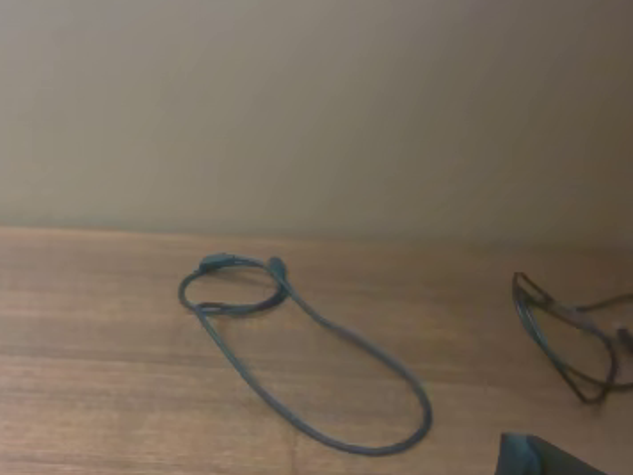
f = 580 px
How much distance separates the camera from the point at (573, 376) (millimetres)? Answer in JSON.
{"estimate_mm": 467}
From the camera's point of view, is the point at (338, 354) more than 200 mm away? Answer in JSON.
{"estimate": true}
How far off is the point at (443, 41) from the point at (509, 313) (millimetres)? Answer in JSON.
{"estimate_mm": 271}
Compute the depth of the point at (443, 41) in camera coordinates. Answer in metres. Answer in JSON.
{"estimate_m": 0.598}
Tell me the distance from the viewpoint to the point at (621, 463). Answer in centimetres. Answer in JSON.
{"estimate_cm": 38.7}
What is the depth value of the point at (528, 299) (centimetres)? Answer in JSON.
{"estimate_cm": 57.6}
